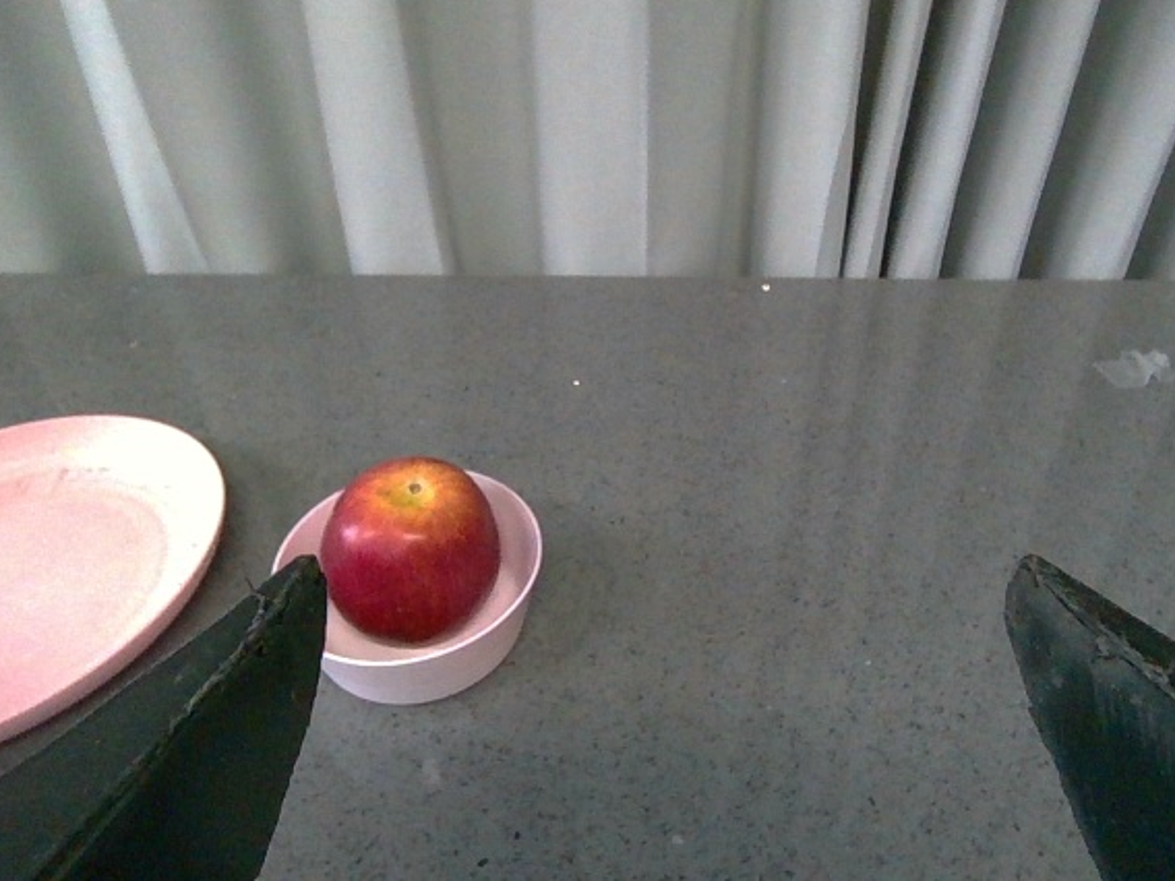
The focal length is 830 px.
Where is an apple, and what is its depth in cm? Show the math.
Pixel: (412, 544)
Edge pixels: (383, 464), (436, 636)
Size in the image = sqrt((436 - 383)^2 + (636 - 464)^2) = 180 px
True size: about 7.9 cm
Depth = focal length * true size / size in the image = 830 * 7.9 / 180 = 36.4 cm
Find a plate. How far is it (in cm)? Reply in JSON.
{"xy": [81, 520], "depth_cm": 45.6}
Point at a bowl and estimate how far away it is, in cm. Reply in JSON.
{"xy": [383, 673], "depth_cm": 33.9}
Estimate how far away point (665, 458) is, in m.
0.506
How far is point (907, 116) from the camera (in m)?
0.619
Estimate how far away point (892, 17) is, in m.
0.580
